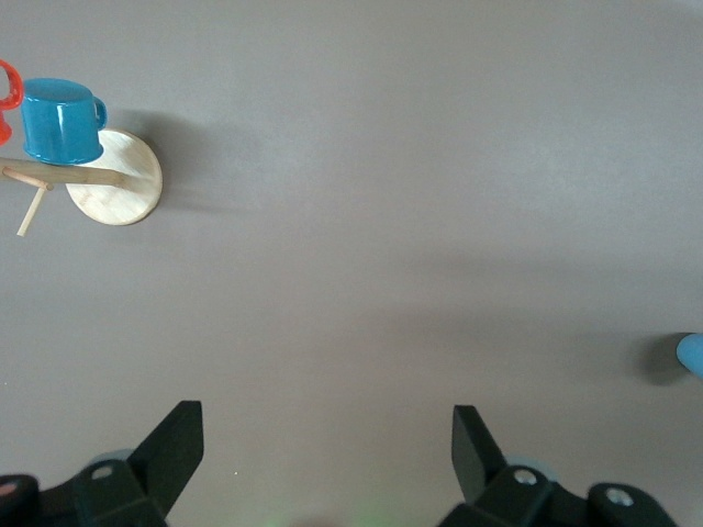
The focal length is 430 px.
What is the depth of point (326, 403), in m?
0.66
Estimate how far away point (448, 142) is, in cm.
59.2
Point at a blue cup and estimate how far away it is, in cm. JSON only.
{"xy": [64, 115], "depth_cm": 43.2}
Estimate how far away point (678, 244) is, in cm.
61.9
